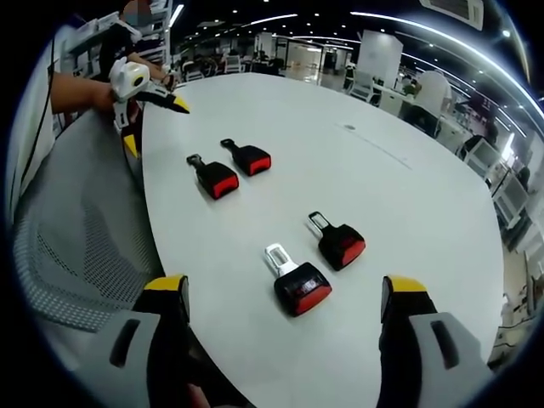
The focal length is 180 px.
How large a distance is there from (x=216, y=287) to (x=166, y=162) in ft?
1.050

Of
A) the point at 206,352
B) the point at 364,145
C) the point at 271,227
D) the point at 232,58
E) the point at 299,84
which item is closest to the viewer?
the point at 206,352

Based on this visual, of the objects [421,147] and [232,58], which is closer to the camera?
[421,147]

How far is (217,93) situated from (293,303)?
1.043 metres

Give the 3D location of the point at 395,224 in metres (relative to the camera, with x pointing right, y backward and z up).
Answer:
(0.220, -0.284, -0.038)

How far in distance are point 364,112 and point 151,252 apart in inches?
41.78

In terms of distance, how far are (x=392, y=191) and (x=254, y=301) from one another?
0.363 meters

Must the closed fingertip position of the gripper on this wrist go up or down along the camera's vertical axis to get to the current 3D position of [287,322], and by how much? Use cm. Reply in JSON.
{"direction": "down", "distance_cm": 7.0}

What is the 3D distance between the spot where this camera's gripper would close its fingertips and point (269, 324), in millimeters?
83

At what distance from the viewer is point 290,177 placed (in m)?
0.349

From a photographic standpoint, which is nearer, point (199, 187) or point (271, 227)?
point (271, 227)

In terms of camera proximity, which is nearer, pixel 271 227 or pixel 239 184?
pixel 271 227

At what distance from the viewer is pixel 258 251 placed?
0.233 m

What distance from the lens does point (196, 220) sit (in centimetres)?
25.8

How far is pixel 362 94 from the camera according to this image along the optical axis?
2.410m

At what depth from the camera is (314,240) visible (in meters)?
0.252

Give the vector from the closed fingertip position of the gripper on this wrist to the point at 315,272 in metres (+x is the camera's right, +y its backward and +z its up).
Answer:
(0.039, -0.063, -0.014)

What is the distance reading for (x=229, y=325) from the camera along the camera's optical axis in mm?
162

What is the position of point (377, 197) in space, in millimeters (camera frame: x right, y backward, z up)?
(207, -332, 14)

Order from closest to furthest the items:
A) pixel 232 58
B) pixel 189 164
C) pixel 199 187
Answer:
pixel 199 187, pixel 189 164, pixel 232 58

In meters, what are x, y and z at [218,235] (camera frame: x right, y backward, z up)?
(-0.084, -0.245, -0.044)

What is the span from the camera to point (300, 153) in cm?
42.1

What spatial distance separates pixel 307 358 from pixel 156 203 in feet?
1.073

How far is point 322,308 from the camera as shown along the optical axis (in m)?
0.183

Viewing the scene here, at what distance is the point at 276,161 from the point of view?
0.385m

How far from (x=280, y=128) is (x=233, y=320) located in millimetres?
502

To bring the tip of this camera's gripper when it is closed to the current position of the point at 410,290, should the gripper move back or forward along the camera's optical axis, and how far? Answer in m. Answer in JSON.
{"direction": "back", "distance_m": 0.067}
